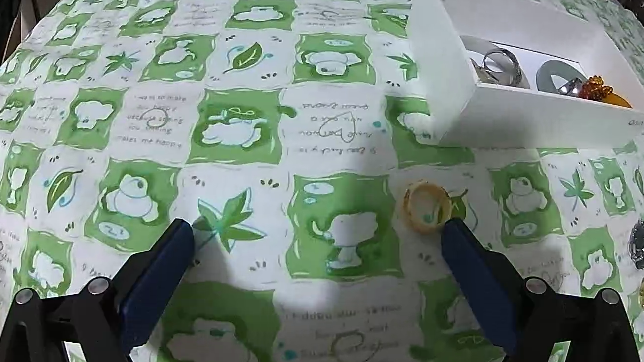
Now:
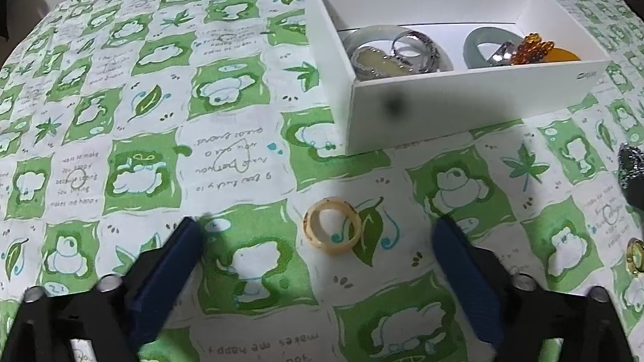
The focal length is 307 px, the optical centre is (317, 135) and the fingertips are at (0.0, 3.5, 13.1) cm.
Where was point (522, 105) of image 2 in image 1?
[580, 137]
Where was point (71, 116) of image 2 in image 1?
[152, 54]
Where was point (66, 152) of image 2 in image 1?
[145, 89]
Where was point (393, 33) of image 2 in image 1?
[485, 47]
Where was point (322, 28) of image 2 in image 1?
[438, 28]
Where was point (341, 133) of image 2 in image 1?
[439, 125]
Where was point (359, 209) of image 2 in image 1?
[450, 195]
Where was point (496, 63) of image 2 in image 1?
[566, 94]
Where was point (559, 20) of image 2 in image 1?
[618, 68]
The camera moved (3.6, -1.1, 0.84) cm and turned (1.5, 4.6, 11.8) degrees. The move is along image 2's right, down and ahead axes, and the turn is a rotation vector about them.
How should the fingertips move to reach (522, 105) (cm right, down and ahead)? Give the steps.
Match in image 1: (580, 137)
Lens distortion: too large to triangulate
Estimated depth: about 13.9 cm
Right of the camera: about 11.1 cm
Down from the camera: about -1.6 cm
From the fingertips = (right, down, depth) - fingertips = (11.1, -1.6, 13.9) - (0.0, 3.5, 13.1) = (11.1, -5.1, 0.8) cm
If I closed now, would that point be between the fingertips? no
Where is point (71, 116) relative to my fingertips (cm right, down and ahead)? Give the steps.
Match in image 1: (152, 54)
Lens distortion: too large to triangulate
Estimated depth: about 15.5 cm
Right of the camera: about -16.3 cm
Down from the camera: about -1.3 cm
From the fingertips = (right, down, depth) - fingertips = (-16.3, -1.3, 15.5) - (0.0, 3.5, 13.1) = (-16.3, -4.8, 2.4) cm
If I closed now, would that point be between the fingertips? no
